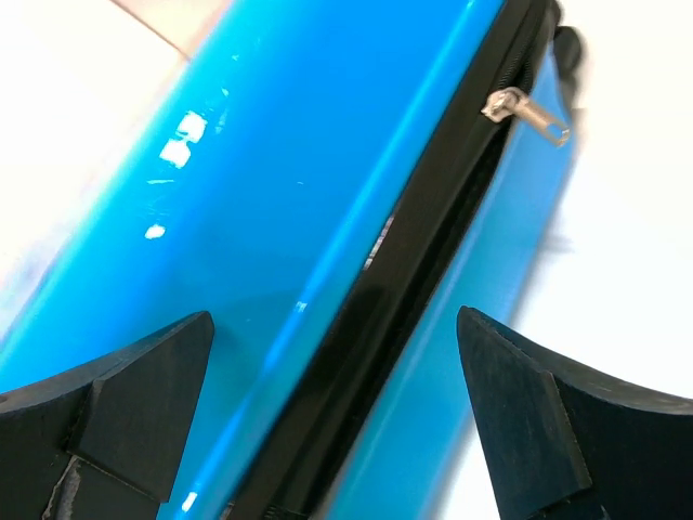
1. Is the gap between the camera and the spot at pixel (492, 103) smaller than 10 cm? Yes or no?
No.
2. Estimate the camera's range to the spot at pixel (95, 130). I need it in cm.
75.8 cm.
3. What distance is the spot at pixel (554, 280) from the camera at? I need it in cm.
26.0 cm.
4. I'd like to know which is nearer the camera: the spot at pixel (21, 124) or the spot at pixel (504, 49).
The spot at pixel (504, 49).
